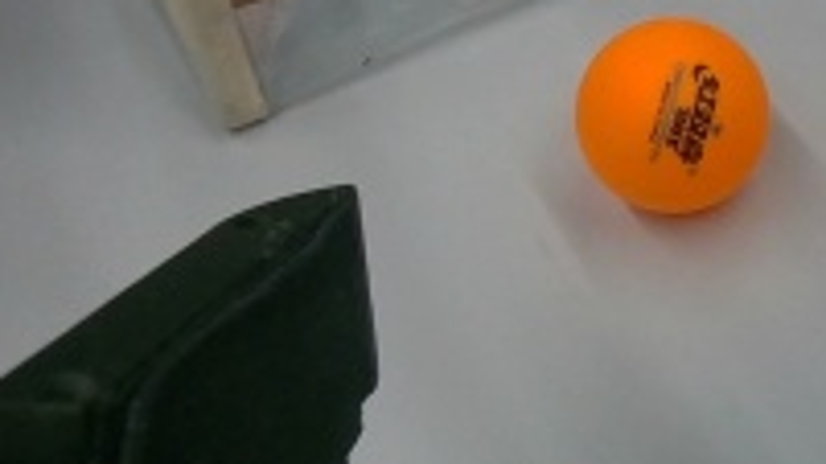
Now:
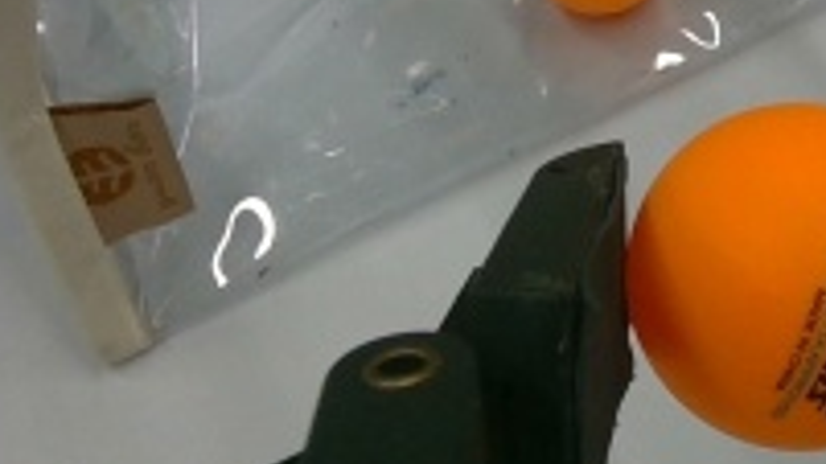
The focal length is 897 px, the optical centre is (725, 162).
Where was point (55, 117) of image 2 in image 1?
out of view
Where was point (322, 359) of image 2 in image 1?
[423, 130]
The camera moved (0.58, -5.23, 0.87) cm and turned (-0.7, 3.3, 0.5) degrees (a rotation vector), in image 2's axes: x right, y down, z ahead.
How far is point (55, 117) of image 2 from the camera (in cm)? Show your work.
In image 1: out of view, so can't triangulate
Depth ~ 16.4 cm
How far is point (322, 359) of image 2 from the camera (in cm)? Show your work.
In image 1: (423, 130)
Lens distortion: small
Without the rotation = (423, 130) rotated by (0.7, -3.3, -0.5) degrees = (364, 121)
Disparity in y = 121 - 359 = -238 px
Pixels from centre = 121 - 162 = -41 px
Depth = (focal length * move down - pixels from centre * move ahead) / disparity = (897 * (-5.23) - (-41) * 0.87) / (-238) = (-4691.31 - (-35.67)) / (-238) = -4655.64 / (-238) = 19.6 cm
